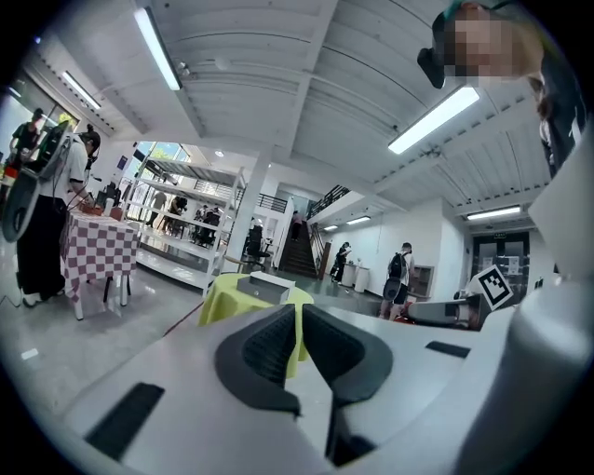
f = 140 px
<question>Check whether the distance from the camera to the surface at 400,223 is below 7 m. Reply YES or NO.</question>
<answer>YES</answer>
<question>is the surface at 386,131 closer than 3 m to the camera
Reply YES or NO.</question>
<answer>YES</answer>
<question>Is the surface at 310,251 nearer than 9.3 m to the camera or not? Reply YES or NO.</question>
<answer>YES</answer>
